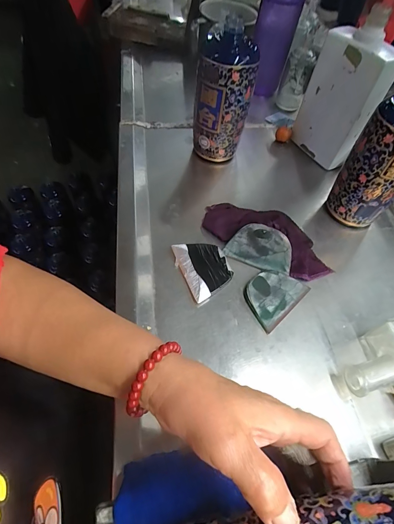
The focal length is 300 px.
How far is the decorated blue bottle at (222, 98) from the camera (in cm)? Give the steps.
Edges: (235, 15), (211, 162)
Actual size ≈ 22.3 cm
Size in the image = √((235 − 211)² + (162 − 15)²) = 149 px
Distance from the camera = focal length × actual size / size in the image = 300 × 22.3 / 149 = 44.9 cm
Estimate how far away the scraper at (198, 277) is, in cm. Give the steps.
Edges: (173, 244), (204, 302)
Actual size ≈ 8.3 cm
Size in the image = √((204 − 173)² + (302 − 244)²) = 66 px
Distance from the camera = focal length × actual size / size in the image = 300 × 8.3 / 66 = 37.7 cm
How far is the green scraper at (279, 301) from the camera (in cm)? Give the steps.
Edges: (304, 283), (263, 329)
Actual size ≈ 7.5 cm
Size in the image = √((304 − 263)² + (329 − 283)²) = 62 px
Distance from the camera = focal length × actual size / size in the image = 300 × 7.5 / 62 = 36.3 cm
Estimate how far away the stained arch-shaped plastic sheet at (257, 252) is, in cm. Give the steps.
Edges: (223, 247), (289, 272)
Actual size ≈ 9.2 cm
Size in the image = √((289 − 223)² + (272 − 247)²) = 71 px
Distance from the camera = focal length × actual size / size in the image = 300 × 9.2 / 71 = 38.9 cm
